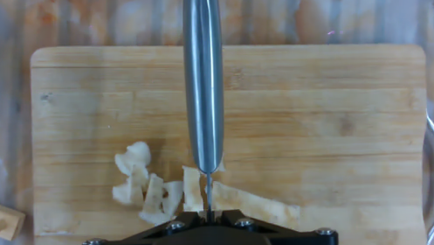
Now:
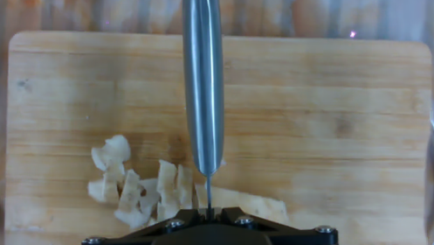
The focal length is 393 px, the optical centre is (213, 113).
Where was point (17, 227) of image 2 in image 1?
[46, 232]
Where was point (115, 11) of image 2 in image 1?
[129, 25]
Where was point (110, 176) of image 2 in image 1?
[135, 180]
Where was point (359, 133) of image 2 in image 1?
[361, 131]
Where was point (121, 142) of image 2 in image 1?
[143, 148]
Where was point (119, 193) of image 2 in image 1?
[143, 196]
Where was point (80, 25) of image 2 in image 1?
[97, 40]
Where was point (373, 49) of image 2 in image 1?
[371, 53]
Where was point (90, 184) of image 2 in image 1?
[114, 188]
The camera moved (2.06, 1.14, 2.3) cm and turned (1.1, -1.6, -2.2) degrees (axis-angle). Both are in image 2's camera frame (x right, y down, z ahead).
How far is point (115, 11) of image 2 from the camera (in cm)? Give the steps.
Match in image 1: (129, 25)
Lens distortion: small
Without the rotation = (129, 25) rotated by (-1.1, 1.6, 2.2) degrees = (144, 30)
Shift in x = 144 - 115 = 29 px
Pixels from centre = 144 - 213 = -69 px
Depth = (focal length · move right - pixels from centre · move ahead) / shift = (393 · 2.06 - (-69) · 2.3) / 29 = (809.58 - (-158.7)) / 29 = 968.28 / 29 = 33.4 cm
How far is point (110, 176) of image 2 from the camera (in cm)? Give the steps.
Match in image 1: (135, 180)
Lens distortion: small
Without the rotation = (135, 180) rotated by (-1.1, 1.6, 2.2) degrees = (143, 185)
Shift in x = 143 - 110 = 33 px
Pixels from centre = 143 - 213 = -70 px
Depth = (focal length · move right - pixels from centre · move ahead) / shift = (393 · 2.06 - (-70) · 2.3) / 33 = (809.58 - (-161)) / 33 = 970.58 / 33 = 29.4 cm
